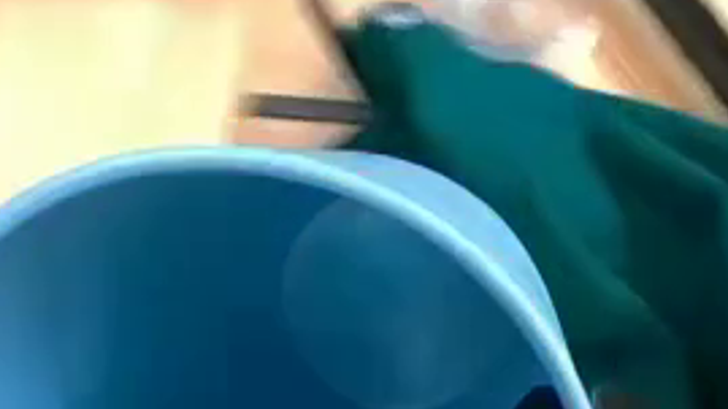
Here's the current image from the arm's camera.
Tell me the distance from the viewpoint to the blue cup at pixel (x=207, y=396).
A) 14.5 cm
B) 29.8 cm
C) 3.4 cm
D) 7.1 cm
A)

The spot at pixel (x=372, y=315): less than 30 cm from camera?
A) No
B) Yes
B)

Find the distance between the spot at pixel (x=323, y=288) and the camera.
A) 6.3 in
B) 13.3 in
A)

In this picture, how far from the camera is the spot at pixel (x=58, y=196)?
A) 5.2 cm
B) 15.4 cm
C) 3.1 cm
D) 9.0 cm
D)

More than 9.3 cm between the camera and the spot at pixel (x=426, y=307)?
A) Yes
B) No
A)

